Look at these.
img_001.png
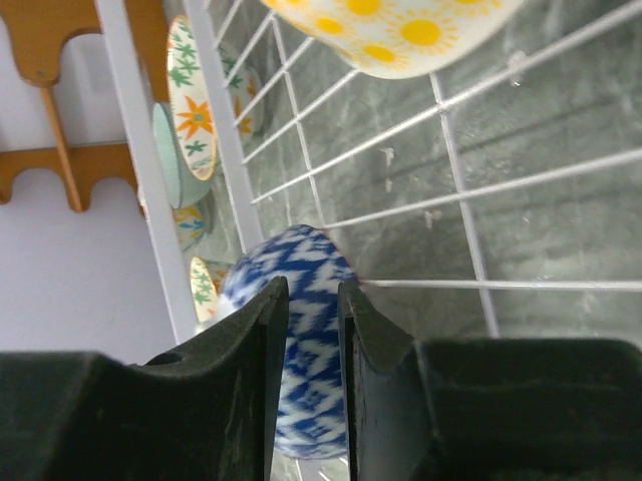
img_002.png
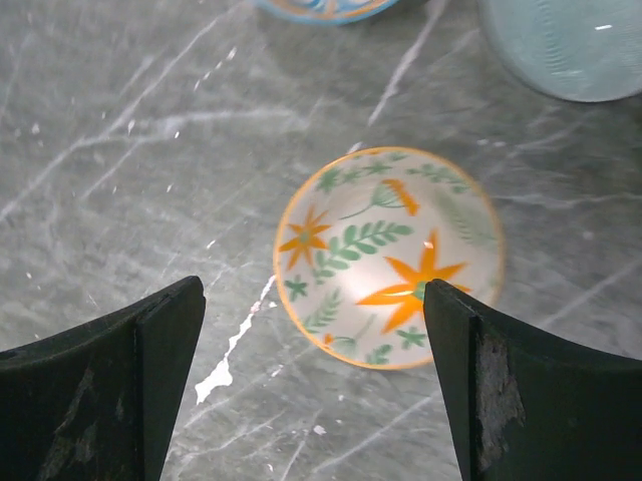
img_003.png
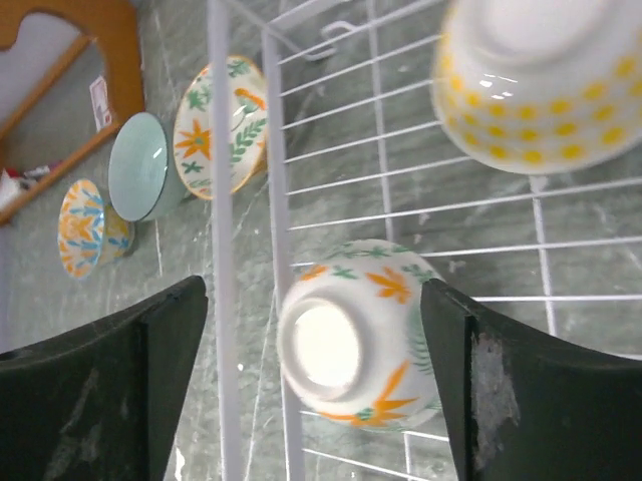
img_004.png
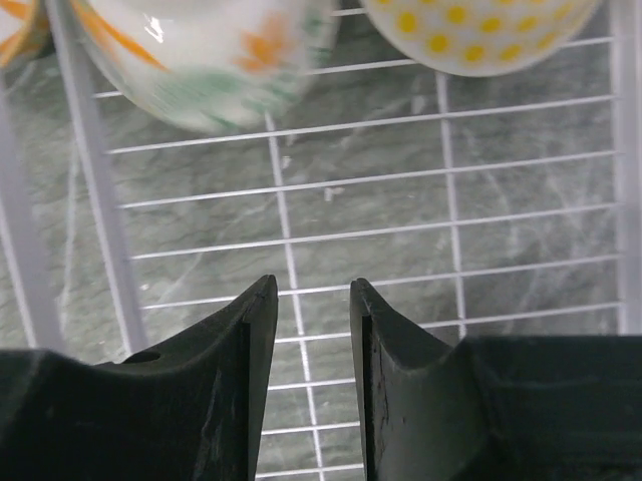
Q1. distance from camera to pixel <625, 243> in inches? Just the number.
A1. 8.0

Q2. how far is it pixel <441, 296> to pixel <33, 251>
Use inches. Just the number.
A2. 8.4

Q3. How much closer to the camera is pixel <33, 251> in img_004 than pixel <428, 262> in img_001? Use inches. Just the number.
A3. 2.1

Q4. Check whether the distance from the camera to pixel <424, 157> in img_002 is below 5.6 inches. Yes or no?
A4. no

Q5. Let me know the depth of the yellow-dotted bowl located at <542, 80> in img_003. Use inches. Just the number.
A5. 6.3

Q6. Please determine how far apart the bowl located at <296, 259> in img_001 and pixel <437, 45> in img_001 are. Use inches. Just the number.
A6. 3.7

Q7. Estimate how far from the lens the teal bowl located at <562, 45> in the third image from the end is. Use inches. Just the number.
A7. 9.1

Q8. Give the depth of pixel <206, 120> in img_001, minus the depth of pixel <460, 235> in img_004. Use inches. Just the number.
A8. 4.6

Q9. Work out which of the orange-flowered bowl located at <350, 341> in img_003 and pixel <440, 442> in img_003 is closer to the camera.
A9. orange-flowered bowl located at <350, 341> in img_003

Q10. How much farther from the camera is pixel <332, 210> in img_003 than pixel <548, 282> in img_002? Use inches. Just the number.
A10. 2.6

